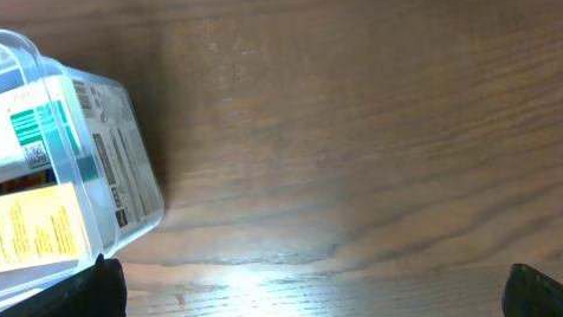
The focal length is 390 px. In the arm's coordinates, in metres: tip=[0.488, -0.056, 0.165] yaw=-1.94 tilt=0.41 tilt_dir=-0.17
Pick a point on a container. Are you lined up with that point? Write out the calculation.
Container: pixel (39, 128)
Spot straight below the gripper: (335, 197)
Error right in the picture ≈ -0.144 m
Error up in the picture ≈ 0.044 m
Picture right, in the arm's axes = (cos(yaw), sin(yaw)) = (cos(-1.94), sin(-1.94)) = (-0.361, -0.933)
Picture up, in the arm's axes = (-sin(yaw), cos(yaw)) = (0.933, -0.361)
Move = error right × picture right + error up × picture up = -0.144 × (-0.361, -0.933) + 0.044 × (0.933, -0.361) = (0.093, 0.118) m
Target = tip + move = (0.488, -0.056) + (0.093, 0.118) = (0.581, 0.062) m
Distance to move = √(0.093² + 0.118²) = 0.150 m
Lined up (within 0.02 m)? 0.150 ≥ 0.02, so no
